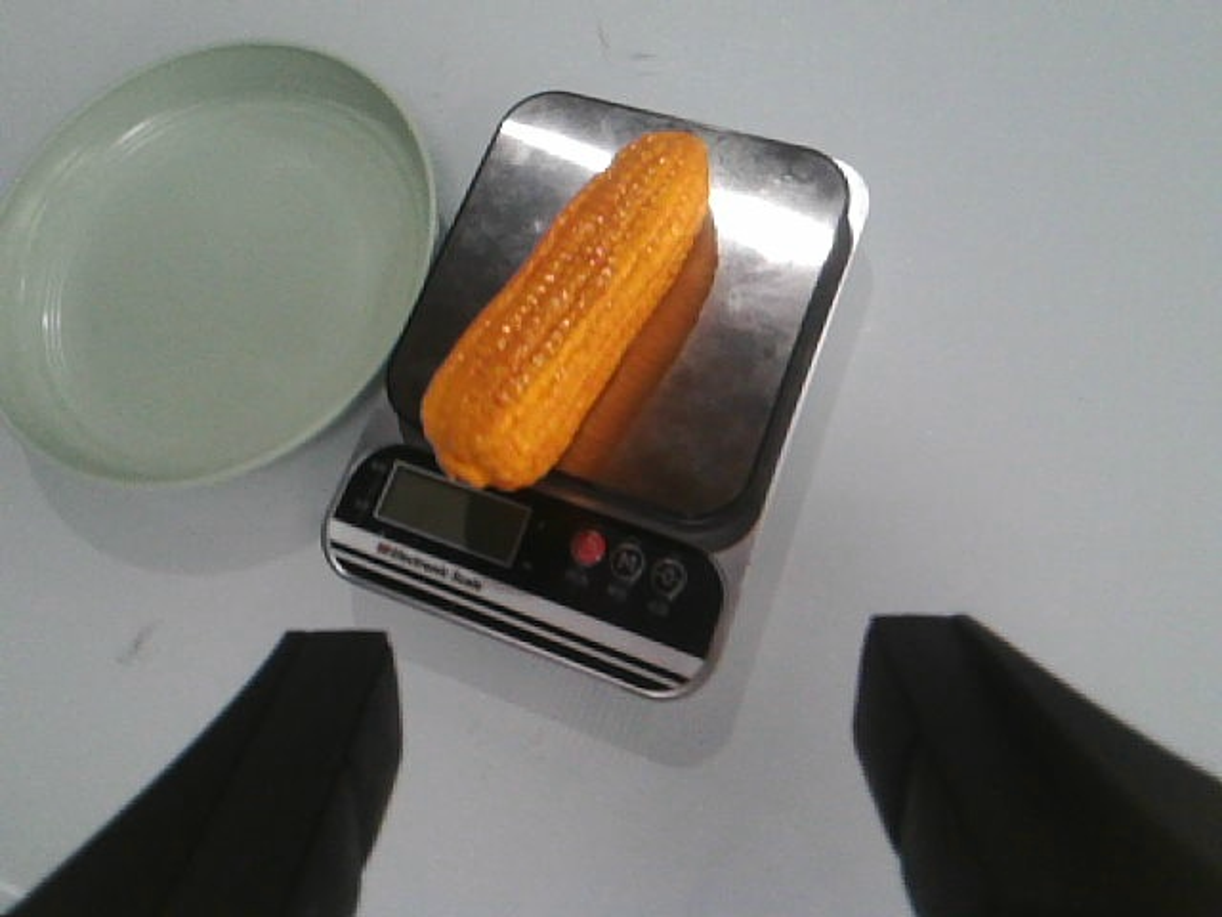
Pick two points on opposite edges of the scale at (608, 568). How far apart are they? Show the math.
Physical size ≈ 14.1 cm
Opposite edges: (417, 302), (784, 444)
Size in the image = √((784 − 417)² + (444 − 302)²) = 394 px
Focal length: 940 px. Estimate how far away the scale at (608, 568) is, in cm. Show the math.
Distance = focal length × physical size / size in the image = 940 × 14.1 / 394 = 33.6 cm
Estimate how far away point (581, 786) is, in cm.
31.7
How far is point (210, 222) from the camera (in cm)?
40.9
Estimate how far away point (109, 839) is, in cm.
8.0
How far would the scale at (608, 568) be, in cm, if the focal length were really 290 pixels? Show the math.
Distance = focal length × physical size / size in the image = 290 × 14.1 / 394 = 10.4 cm
